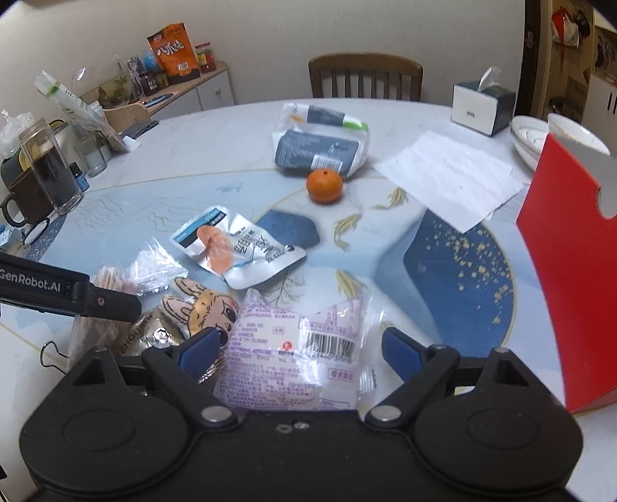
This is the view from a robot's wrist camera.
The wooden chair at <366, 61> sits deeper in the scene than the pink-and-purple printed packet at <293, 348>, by 76 centimeters.
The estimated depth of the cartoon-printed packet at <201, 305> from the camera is 18 centimeters.
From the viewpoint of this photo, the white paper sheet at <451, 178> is 30 centimeters away.
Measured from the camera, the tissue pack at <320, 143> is 31 centimeters away.
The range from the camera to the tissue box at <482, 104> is 36 centimeters.
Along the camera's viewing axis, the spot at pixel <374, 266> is 23 centimeters out.
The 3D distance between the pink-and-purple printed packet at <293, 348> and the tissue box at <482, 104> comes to 48 centimeters.
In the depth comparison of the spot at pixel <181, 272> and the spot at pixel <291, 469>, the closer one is the spot at pixel <291, 469>.
